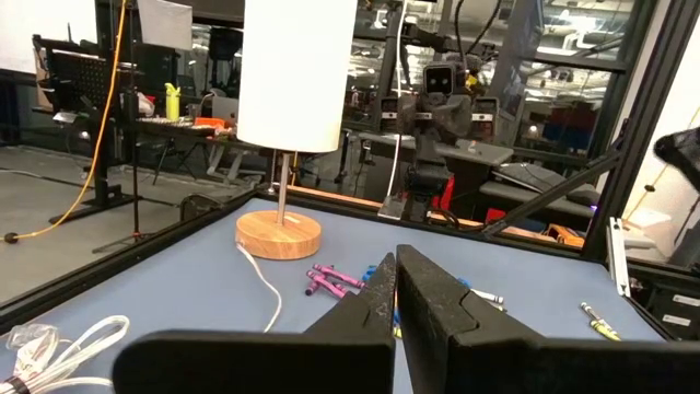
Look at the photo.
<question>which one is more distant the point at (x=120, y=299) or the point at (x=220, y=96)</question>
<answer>the point at (x=220, y=96)</answer>
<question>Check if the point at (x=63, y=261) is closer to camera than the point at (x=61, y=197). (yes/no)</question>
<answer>yes</answer>
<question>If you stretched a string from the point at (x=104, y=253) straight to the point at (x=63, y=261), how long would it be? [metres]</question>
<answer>0.20 m</answer>
